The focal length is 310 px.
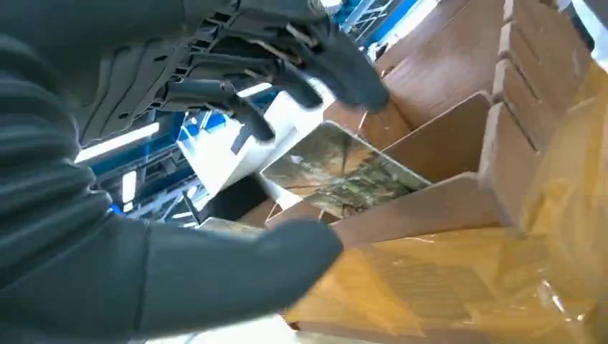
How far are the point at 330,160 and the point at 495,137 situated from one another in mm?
50

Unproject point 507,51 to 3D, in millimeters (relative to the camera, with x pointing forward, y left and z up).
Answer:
(111, -71, 46)

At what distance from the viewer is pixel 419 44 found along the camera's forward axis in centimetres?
21.4

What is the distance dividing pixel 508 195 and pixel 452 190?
1.4cm

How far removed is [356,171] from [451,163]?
0.136 feet

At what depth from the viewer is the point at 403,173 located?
0.103 meters

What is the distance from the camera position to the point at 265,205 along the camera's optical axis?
1.110m

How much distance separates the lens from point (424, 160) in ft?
0.420

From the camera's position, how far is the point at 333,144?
0.099 meters

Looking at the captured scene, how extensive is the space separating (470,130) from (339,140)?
0.166 ft

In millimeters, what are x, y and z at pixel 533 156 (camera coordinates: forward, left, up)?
(98, -71, 7)

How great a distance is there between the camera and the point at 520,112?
101 mm

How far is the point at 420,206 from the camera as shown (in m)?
0.104

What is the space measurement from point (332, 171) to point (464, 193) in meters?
0.045

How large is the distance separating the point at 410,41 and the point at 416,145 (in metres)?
0.126

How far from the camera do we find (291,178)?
0.413 ft

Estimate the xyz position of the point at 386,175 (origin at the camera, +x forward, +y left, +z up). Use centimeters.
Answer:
(10.6, -2.6, 0.1)

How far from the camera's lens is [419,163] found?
13.0 cm
